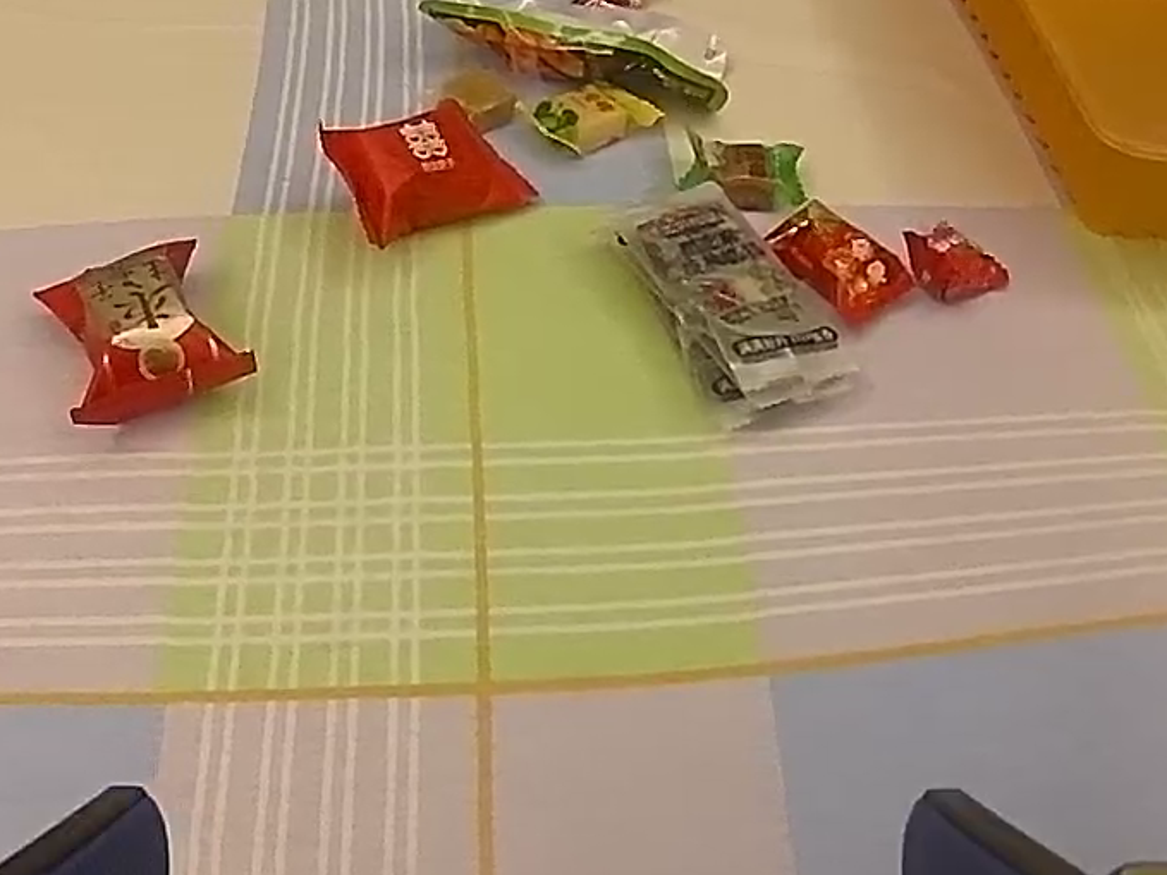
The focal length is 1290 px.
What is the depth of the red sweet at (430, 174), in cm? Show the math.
Actual size ≈ 3.6 cm
Opposite edges: (414, 115), (444, 222)
Apparent size = sqrt((444 - 414)^2 + (222 - 115)^2) = 111 px
Distance from the camera = focal length * actual size / apparent size = 1290 * 3.6 / 111 = 41.8 cm
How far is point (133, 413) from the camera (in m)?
0.340
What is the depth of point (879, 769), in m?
0.301
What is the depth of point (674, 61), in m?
0.428
